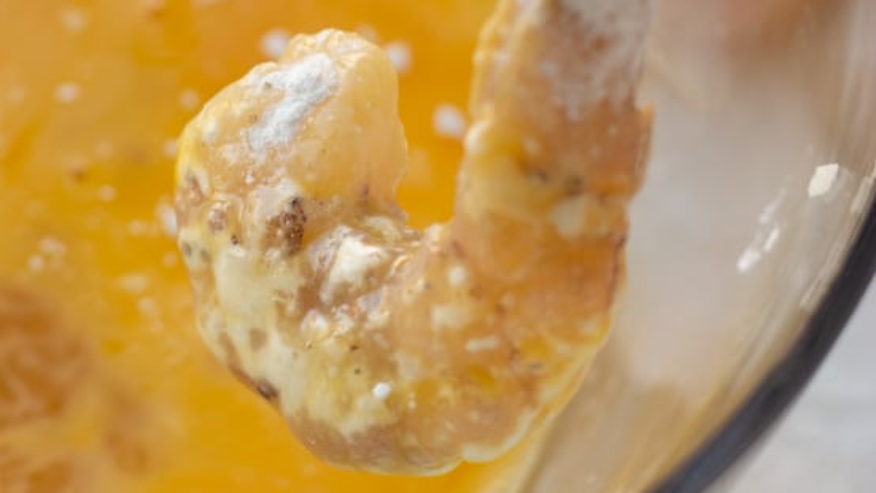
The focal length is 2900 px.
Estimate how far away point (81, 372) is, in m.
0.352
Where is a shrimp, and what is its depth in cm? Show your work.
Location: (395, 285)
Edge pixels: (248, 382), (647, 18)
Apparent size = sqrt((647 - 248)^2 + (382 - 18)^2) = 540 px
True size: about 5.3 cm
Depth = focal length * true size / apparent size = 2900 * 5.3 / 540 = 28.5 cm
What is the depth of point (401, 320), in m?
0.283
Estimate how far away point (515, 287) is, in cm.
27.3
